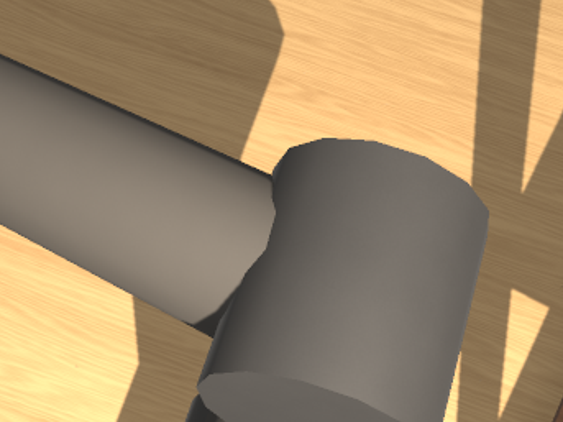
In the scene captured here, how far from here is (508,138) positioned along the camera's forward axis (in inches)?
37.22

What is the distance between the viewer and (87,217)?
0.37 metres

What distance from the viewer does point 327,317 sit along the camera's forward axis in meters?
0.32

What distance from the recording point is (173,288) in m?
0.36

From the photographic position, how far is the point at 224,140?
92.2 cm
